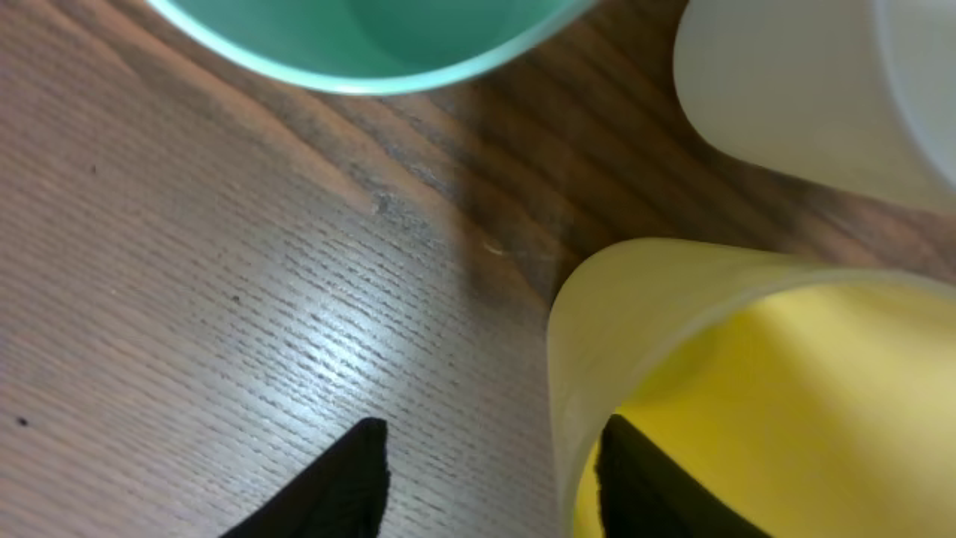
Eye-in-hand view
Q1. If you pan a magnifier downward starting at the photo's top edge, which of the yellow plastic cup at (747, 404) or the pale cream cup at (807, 90) does it pass over first?
Options: the yellow plastic cup | the pale cream cup
A1. the pale cream cup

Q2. Suppose a depth sensor read the yellow plastic cup at (747, 404) as exactly as far away as the pale cream cup at (807, 90), and the reading for the pale cream cup at (807, 90) was accurate. Was the reading for the yellow plastic cup at (747, 404) too low or too high?
Options: too low | too high
A2. too low

